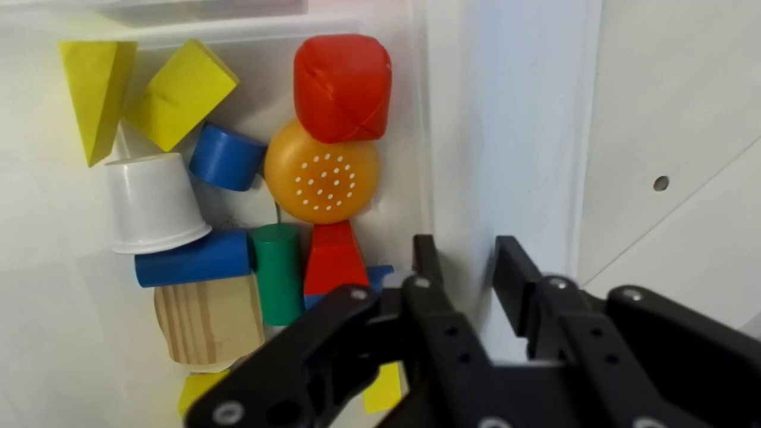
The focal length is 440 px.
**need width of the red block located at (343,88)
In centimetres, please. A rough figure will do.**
My estimate is 5 cm.

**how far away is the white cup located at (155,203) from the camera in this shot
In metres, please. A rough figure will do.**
Approximately 0.22 m.

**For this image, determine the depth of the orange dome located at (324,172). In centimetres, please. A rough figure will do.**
It's 26 cm away.

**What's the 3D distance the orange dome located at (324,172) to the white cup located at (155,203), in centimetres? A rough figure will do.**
Approximately 9 cm.

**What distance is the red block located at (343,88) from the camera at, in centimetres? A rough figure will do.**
Around 21 cm.

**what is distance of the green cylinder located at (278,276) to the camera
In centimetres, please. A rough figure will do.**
I'd say 27 cm.

